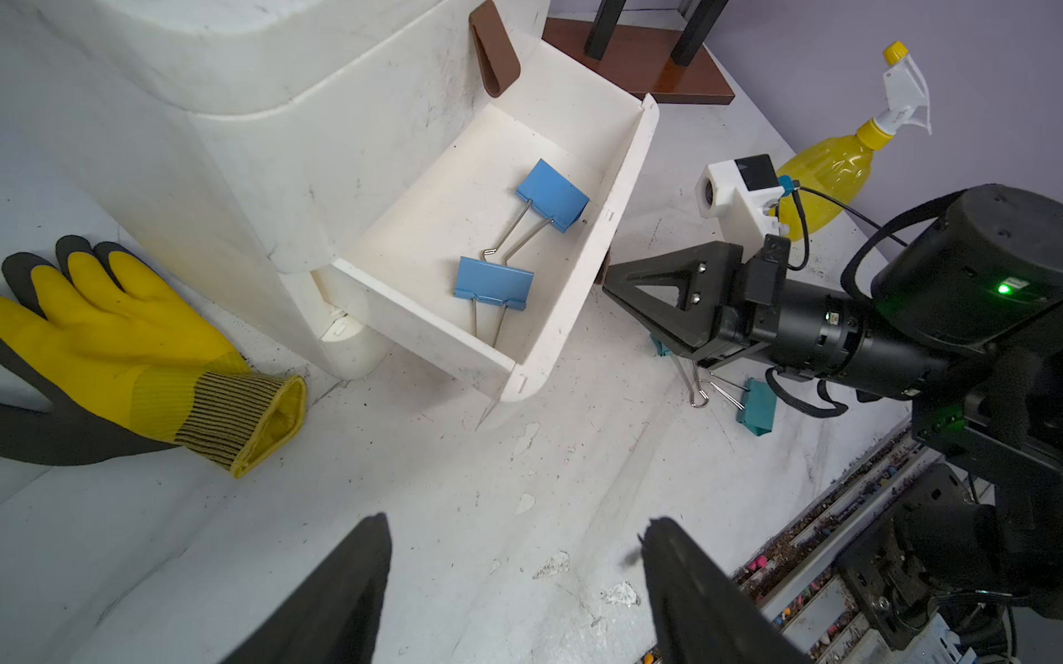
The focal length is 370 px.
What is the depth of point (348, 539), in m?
0.083
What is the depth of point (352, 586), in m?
0.078
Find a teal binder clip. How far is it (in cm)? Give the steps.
Location: (758, 404)
Opposite edges: (753, 432), (761, 381)
Size in the image = sqrt((761 - 753)^2 + (432 - 381)^2) = 52 px
Actual size ≈ 5.3 cm
Depth = focal length * actual size / size in the image = 370 * 5.3 / 52 = 37.7 cm
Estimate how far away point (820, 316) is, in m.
0.234
